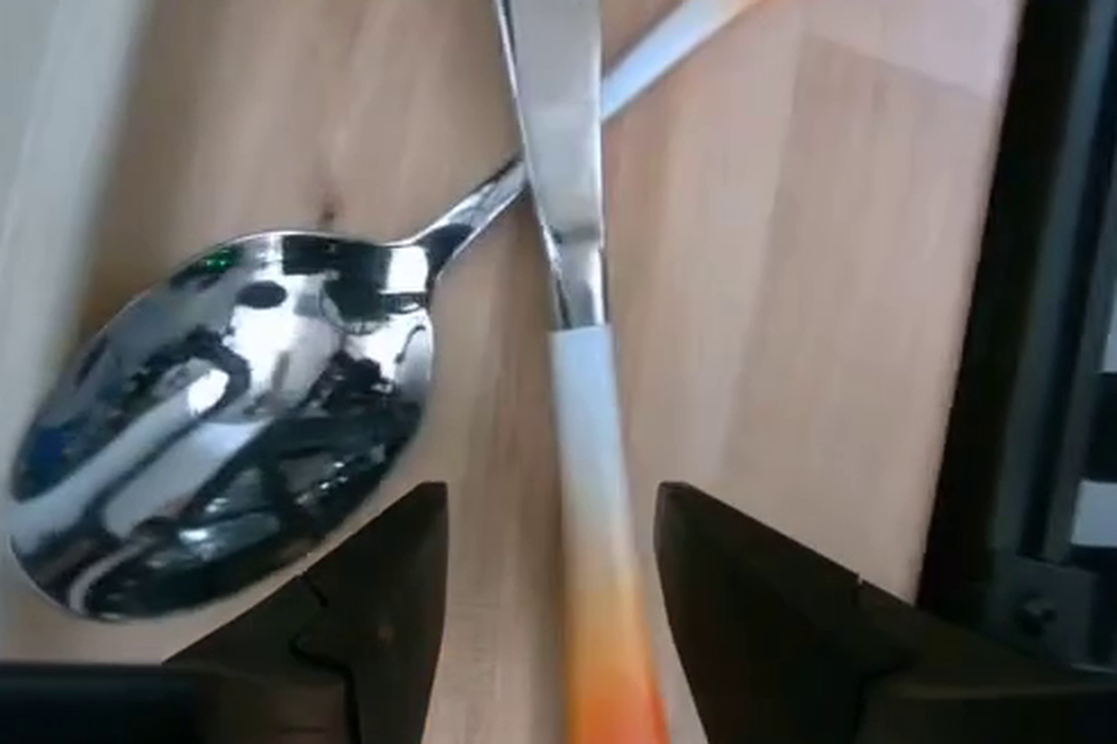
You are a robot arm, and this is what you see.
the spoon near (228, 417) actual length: 7.2 centimeters.
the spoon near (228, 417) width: 4.2 centimeters.
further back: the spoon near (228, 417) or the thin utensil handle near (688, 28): The thin utensil handle.
